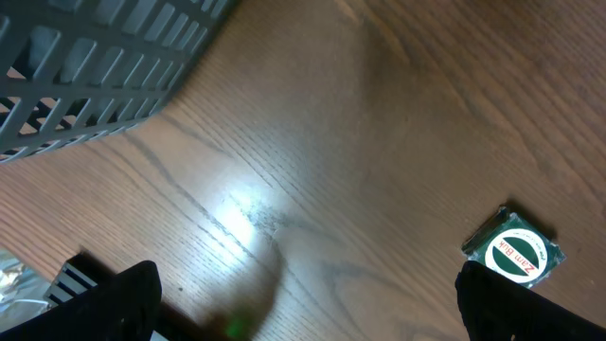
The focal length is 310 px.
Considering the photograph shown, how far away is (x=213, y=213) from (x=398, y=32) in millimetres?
263

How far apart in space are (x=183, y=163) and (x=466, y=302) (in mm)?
303

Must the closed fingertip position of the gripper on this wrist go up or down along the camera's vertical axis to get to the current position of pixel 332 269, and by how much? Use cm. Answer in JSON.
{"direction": "down", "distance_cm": 7.3}

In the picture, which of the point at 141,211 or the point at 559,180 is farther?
the point at 141,211

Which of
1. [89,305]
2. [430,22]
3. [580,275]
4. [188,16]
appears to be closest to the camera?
[89,305]

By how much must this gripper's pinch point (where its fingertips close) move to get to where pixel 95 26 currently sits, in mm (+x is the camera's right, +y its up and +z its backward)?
(-101, 104, -53)

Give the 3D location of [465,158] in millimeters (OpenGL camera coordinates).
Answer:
(160, 13, -304)

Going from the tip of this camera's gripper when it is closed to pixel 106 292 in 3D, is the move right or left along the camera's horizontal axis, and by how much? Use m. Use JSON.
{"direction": "left", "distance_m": 0.048}

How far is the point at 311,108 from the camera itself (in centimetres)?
30.8

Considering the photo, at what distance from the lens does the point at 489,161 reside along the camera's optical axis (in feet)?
0.993

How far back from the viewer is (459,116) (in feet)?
0.977

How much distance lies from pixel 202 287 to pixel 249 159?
6.36 inches

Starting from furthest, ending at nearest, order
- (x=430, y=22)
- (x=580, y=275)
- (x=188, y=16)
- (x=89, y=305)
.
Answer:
(x=580, y=275) > (x=430, y=22) > (x=188, y=16) > (x=89, y=305)

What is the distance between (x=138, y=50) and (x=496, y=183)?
0.330m

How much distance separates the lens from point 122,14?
159 mm

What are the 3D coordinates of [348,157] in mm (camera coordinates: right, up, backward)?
(45, 14, -314)

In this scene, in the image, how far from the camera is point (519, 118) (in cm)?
29.3

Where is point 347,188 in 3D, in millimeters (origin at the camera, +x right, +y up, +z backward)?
(45, -17, -319)

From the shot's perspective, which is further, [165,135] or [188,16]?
[165,135]

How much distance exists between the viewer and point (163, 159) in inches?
13.01

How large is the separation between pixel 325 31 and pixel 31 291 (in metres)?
0.461

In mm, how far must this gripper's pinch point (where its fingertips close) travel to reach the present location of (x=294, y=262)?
253

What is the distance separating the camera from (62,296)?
1.149 feet

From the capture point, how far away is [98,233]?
1.159ft

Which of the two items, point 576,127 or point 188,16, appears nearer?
point 188,16

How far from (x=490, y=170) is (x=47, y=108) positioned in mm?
356

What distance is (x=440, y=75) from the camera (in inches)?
11.52
